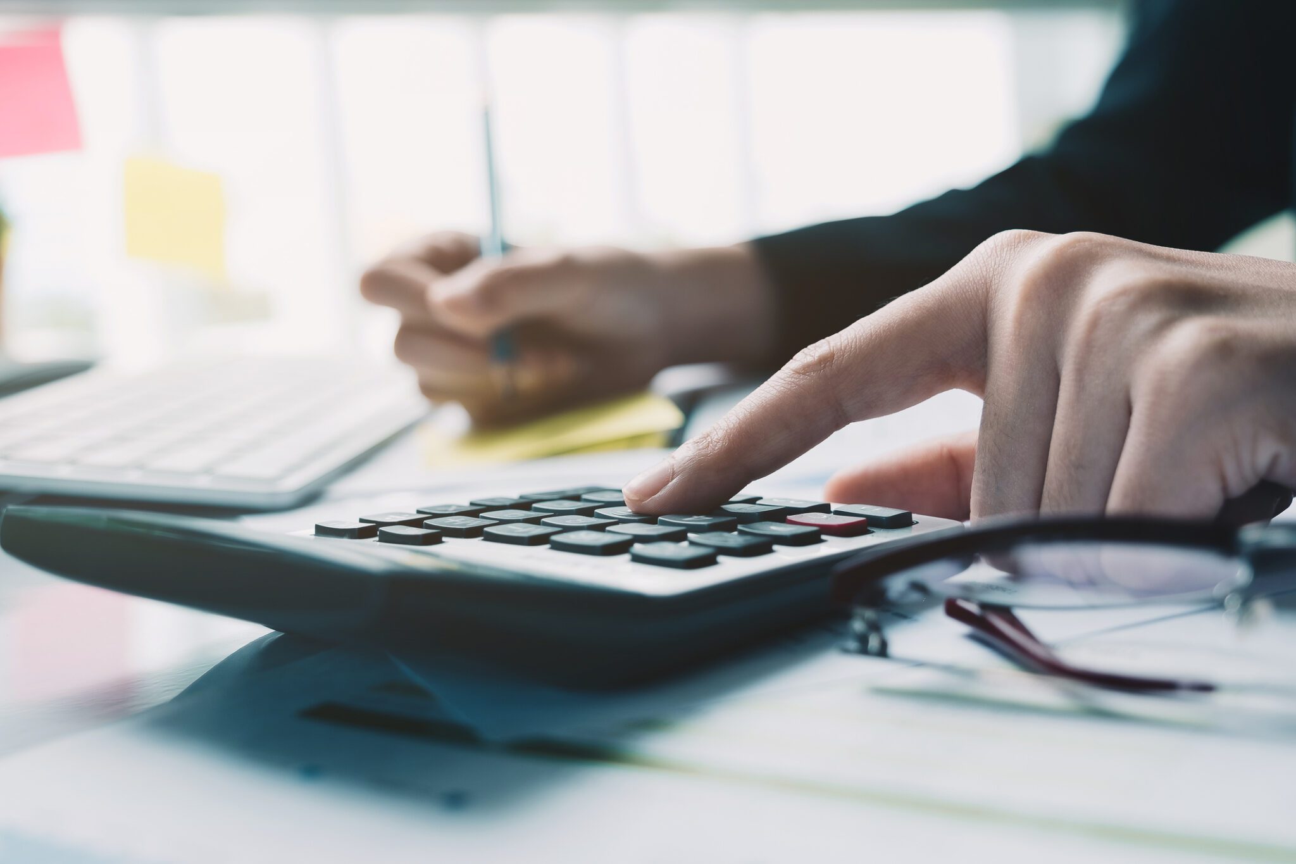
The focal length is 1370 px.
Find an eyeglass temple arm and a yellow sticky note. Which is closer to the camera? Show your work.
Eyeglass temple arm: at (1043, 657), depth ~ 23.1 cm
Yellow sticky note: at (561, 434), depth ~ 49.7 cm
Comparison: 23.1 < 49.7
Closer: eyeglass temple arm
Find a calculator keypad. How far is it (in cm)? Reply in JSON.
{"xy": [631, 538], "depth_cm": 26.2}
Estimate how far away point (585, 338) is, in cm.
60.3
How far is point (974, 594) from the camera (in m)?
0.24
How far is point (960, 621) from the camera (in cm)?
25.0
